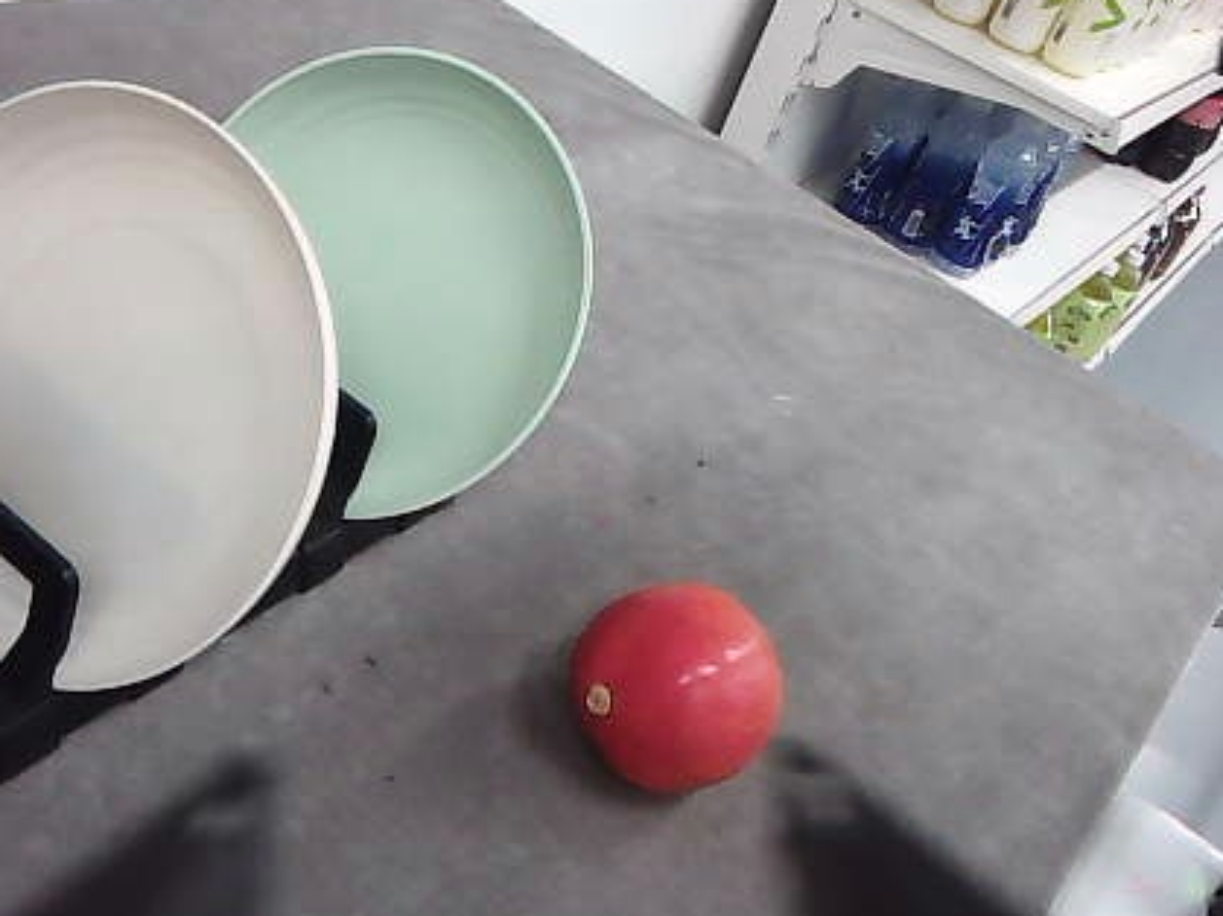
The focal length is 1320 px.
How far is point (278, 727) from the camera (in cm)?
49.3
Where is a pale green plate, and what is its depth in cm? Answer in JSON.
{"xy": [433, 191], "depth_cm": 57.7}
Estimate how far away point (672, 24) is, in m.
1.564
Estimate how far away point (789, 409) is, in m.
0.777
